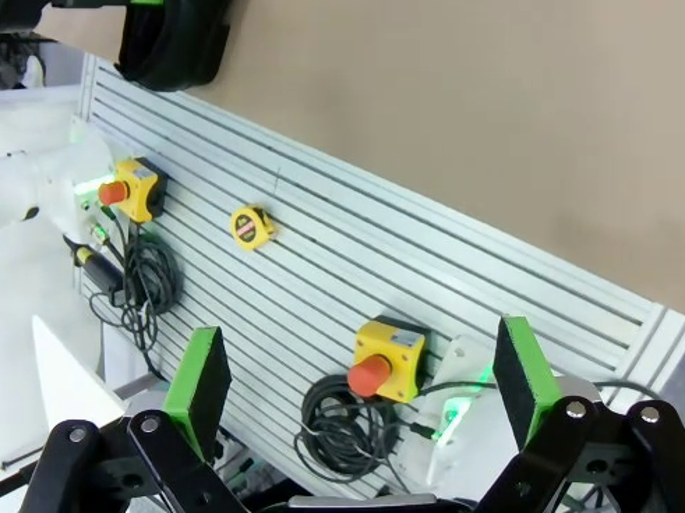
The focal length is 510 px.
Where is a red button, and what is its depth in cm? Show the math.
Location: (370, 374)
Endpoints: (353, 391), (386, 358)
Size in the image = √((386 − 353)² + (391 − 358)²) = 47 px
Actual size ≈ 5.1 cm
Depth = focal length × actual size ÷ size in the image = 510 × 5.1 ÷ 47 = 55.3 cm
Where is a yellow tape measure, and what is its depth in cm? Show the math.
Location: (251, 226)
Endpoints: (242, 208), (260, 245)
Size in the image = √((260 − 242)² + (245 − 208)²) = 41 px
Actual size ≈ 5.7 cm
Depth = focal length × actual size ÷ size in the image = 510 × 5.7 ÷ 41 = 70.9 cm
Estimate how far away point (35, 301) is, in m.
1.913
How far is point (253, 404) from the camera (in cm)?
78.2
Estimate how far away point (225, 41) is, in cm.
48.6
